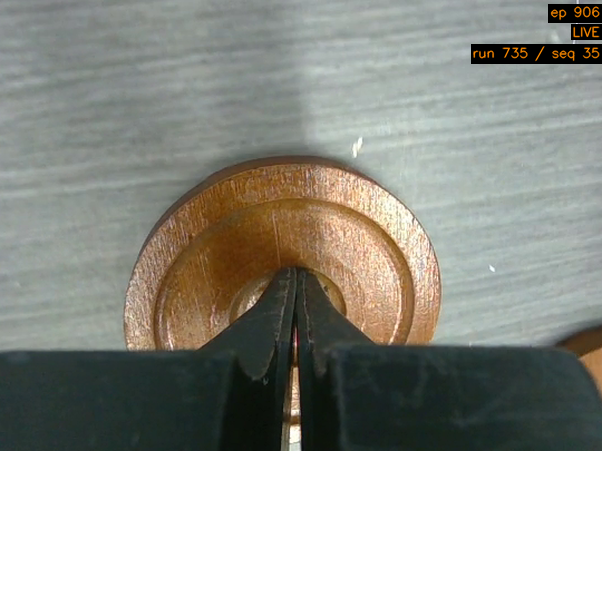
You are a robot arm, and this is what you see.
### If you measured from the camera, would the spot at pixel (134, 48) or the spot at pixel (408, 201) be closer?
spot at pixel (134, 48)

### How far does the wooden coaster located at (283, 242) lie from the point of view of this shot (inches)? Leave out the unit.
5.5

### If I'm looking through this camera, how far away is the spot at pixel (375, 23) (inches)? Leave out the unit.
5.1

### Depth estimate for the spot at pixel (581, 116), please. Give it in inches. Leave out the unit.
6.1

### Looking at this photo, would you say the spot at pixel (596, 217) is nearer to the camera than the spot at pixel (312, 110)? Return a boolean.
False

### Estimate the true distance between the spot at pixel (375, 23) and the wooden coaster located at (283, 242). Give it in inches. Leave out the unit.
2.8

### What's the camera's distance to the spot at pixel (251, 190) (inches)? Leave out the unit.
5.2

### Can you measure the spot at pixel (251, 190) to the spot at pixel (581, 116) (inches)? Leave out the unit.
4.7

